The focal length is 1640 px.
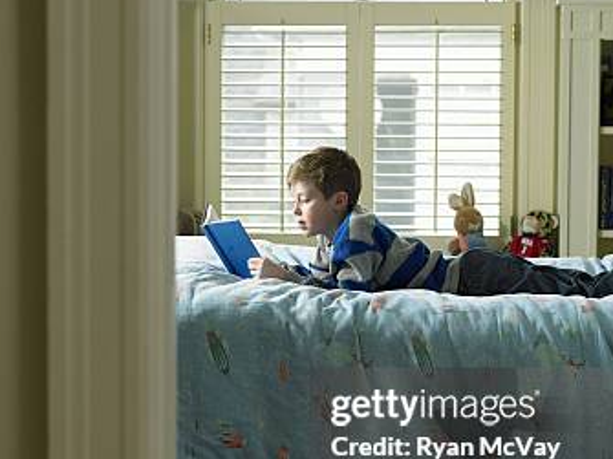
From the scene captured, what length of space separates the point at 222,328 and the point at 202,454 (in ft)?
0.92

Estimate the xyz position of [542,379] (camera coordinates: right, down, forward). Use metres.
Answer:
(0.52, 0.33, 3.62)

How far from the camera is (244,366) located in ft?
11.8

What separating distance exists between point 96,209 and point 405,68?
5117 millimetres

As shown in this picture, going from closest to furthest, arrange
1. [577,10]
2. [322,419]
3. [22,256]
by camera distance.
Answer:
[22,256], [322,419], [577,10]

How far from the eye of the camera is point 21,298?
1.73 metres

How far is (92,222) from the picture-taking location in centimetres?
176

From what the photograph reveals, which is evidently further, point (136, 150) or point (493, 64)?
point (493, 64)

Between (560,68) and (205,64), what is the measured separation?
4.67ft

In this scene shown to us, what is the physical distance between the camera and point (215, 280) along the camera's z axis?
12.8 ft

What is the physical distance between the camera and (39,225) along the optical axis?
5.74 feet

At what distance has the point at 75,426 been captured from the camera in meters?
1.78

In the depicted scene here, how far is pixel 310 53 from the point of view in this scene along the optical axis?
6778 millimetres

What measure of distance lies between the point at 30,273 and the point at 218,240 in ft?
8.64

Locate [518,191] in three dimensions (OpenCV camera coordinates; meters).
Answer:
(0.87, -0.16, 6.80)

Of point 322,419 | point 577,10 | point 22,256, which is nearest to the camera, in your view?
point 22,256

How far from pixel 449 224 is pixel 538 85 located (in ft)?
2.19

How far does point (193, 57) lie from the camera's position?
6729mm

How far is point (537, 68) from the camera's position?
22.1 ft

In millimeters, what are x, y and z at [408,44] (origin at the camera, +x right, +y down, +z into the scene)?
(418, -755, 6795)

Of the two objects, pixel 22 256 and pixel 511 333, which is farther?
pixel 511 333

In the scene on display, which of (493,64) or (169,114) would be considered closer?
(169,114)

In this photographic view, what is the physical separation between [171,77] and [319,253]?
2487 mm
